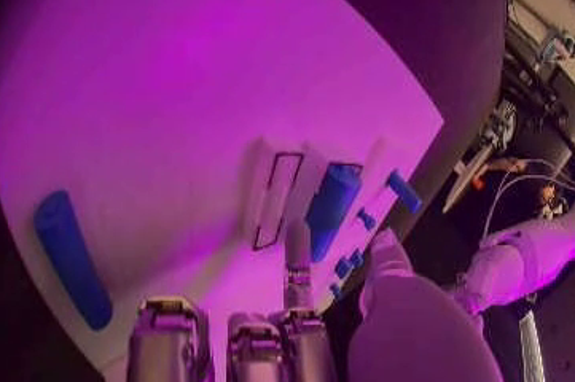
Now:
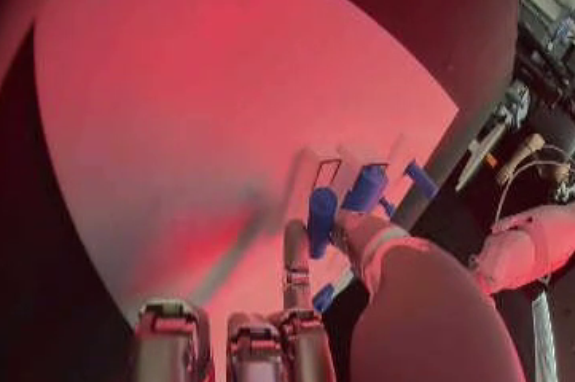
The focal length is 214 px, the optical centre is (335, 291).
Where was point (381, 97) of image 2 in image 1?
[354, 90]
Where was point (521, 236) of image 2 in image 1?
[509, 250]
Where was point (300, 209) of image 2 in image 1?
[257, 208]
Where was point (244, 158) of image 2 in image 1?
[185, 145]
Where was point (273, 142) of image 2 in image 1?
[220, 128]
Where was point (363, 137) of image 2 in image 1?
[335, 135]
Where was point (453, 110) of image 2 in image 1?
[438, 121]
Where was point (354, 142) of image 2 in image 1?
[323, 139]
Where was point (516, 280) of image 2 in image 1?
[505, 296]
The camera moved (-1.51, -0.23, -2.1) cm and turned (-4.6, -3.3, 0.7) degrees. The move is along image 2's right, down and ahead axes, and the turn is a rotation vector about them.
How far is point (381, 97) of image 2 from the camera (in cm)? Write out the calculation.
Same point in image 1: (354, 90)
Lens distortion: too large to triangulate
Depth by eye ≈ 12.4 cm
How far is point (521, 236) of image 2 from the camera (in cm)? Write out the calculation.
Same point in image 1: (509, 250)
Lens distortion: too large to triangulate
Depth by eye ≈ 30.3 cm
